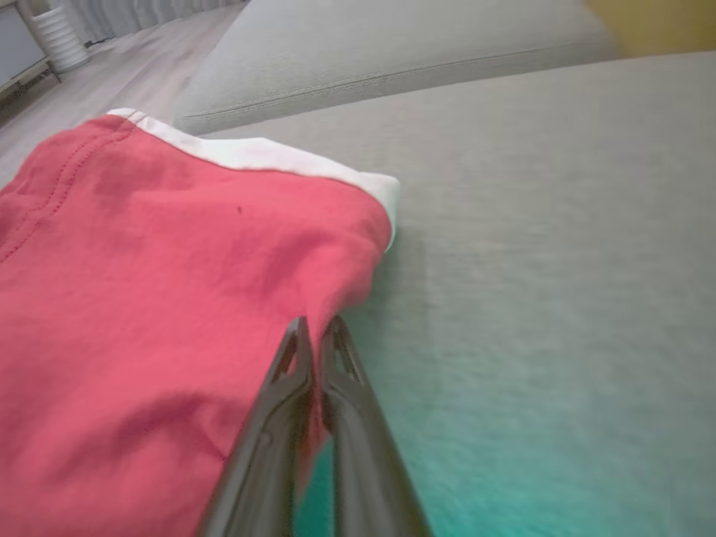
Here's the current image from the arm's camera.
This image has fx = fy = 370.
Input: What distance is the surface at (501, 495) from the camera at in m? No need to be exact.
Output: 0.09 meters.
Input: What distance is the surface at (565, 159) from the camera at in m? No need to be exact.
Output: 0.18 meters.
Input: What distance is the surface at (668, 259) from the camera at in m? No need to be exact.
Output: 0.14 meters.
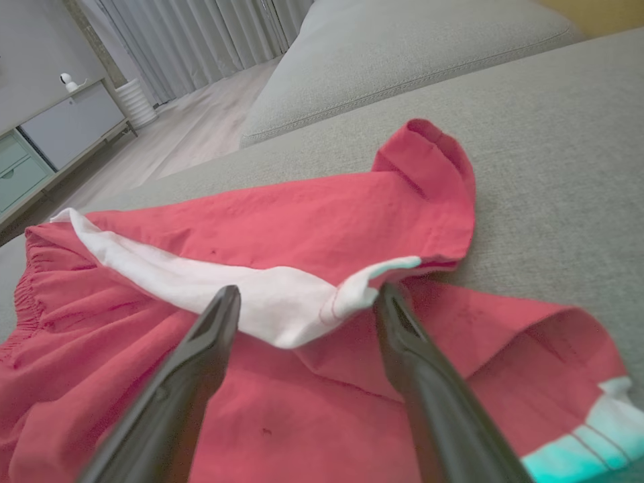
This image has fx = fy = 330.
Input: What distance is the surface at (412, 340) from the camera at in m? No need to be exact.
Output: 0.08 meters.
Input: What distance is the surface at (330, 58) from the camera at in m? No need to be exact.
Output: 0.63 meters.
Input: What distance is the surface at (137, 314) from the camera at in m? No need to be exact.
Output: 0.16 meters.
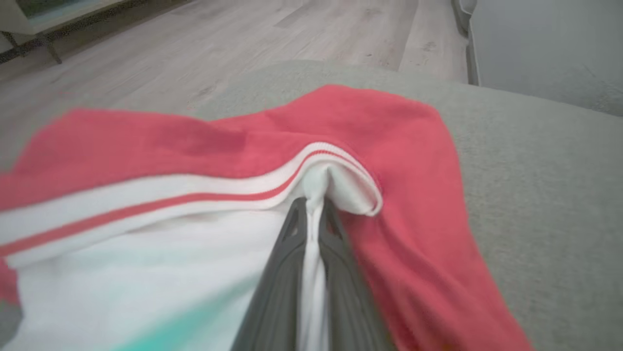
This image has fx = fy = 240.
Input: What distance is the surface at (239, 63) from the camera at in m? No need to be exact.
Output: 1.04 meters.
Input: What distance is the surface at (371, 23) from the camera at in m? No need to be exact.
Output: 1.36 meters.
Input: What distance is the surface at (147, 48) from the camera at in m? No need to be exact.
Output: 1.13 meters.
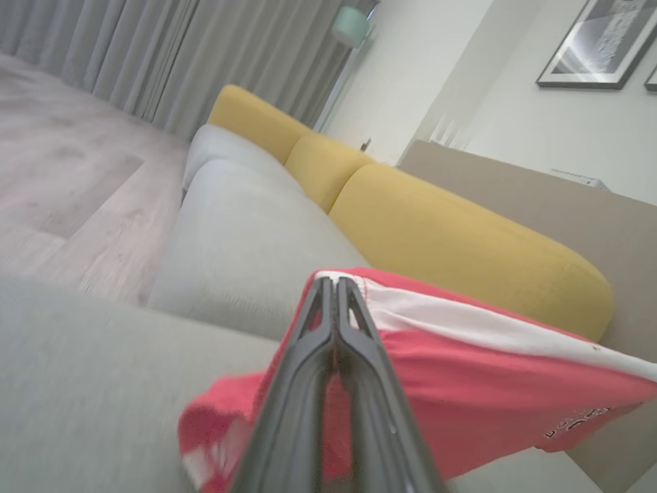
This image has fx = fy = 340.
Input: What distance is the surface at (135, 255) from the camera at in m? No need to be exact.
Output: 1.08 meters.
Input: What distance is the surface at (264, 187) from the camera at in m? No need to be exact.
Output: 1.15 meters.
Input: What distance is the surface at (612, 130) from the camera at in m? No need to be exact.
Output: 1.27 meters.
